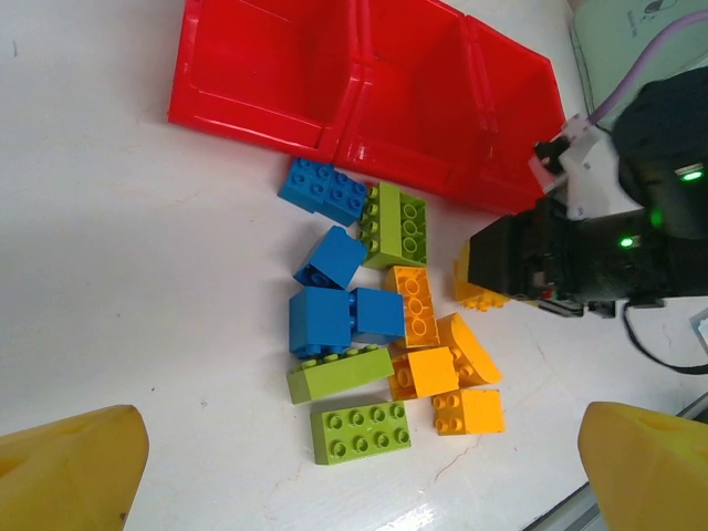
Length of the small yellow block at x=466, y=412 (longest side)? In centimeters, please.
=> Estimated 5.0 cm.
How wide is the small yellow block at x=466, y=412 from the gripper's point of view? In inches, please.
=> 1.2 in wide.
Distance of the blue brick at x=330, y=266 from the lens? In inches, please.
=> Roughly 11.8 in.
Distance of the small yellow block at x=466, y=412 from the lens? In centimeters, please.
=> Looks like 31.1 cm.
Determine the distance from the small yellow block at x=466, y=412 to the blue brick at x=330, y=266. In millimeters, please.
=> About 143 mm, straight-line.
